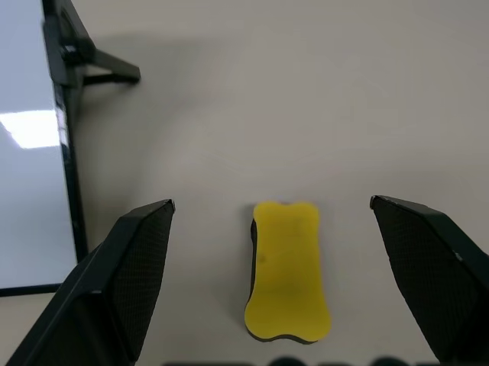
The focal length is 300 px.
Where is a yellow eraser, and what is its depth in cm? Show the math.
Location: (287, 271)
Edges: (287, 338), (290, 204)
Size in pixels = √((290 - 287)² + (338 - 204)²) = 134 px
Real size ≈ 6.9 cm
Depth = focal length × real size / size in pixels = 300 × 6.9 / 134 = 15.4 cm
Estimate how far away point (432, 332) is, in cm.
7.2
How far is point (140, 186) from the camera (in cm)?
19.0
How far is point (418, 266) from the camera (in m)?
0.077
